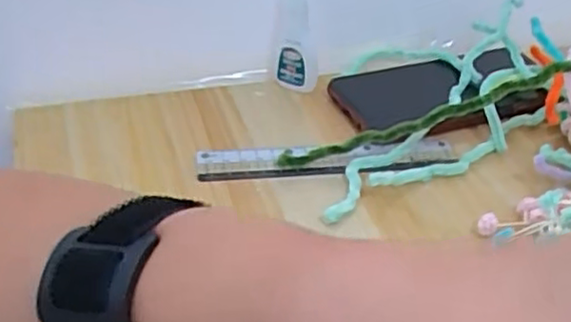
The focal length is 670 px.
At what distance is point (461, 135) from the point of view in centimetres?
44.1

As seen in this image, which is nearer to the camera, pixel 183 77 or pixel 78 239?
pixel 78 239

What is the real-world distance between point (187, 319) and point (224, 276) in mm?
19

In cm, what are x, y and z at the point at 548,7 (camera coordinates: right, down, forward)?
(23.4, -13.7, 57.9)

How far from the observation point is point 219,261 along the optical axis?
19.2 centimetres

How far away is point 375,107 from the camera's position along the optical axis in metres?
0.50

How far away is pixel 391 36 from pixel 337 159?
209 millimetres

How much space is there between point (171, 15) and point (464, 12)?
0.899 feet

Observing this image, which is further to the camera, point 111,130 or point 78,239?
point 111,130

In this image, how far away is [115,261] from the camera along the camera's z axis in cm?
21.7

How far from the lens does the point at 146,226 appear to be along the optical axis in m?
0.22

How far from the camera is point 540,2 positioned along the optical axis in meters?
0.57

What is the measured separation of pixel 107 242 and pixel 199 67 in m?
0.26

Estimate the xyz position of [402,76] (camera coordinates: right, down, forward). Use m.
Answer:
(0.087, -0.063, 0.496)

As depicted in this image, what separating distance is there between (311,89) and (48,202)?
0.825 ft

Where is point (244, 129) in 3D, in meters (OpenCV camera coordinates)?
(-0.025, -0.020, 0.438)

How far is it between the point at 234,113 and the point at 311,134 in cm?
5.3

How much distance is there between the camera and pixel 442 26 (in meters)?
0.57

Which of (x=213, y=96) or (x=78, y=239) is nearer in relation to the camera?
(x=78, y=239)

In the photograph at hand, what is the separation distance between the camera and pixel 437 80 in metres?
0.50

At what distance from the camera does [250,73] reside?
0.48 meters
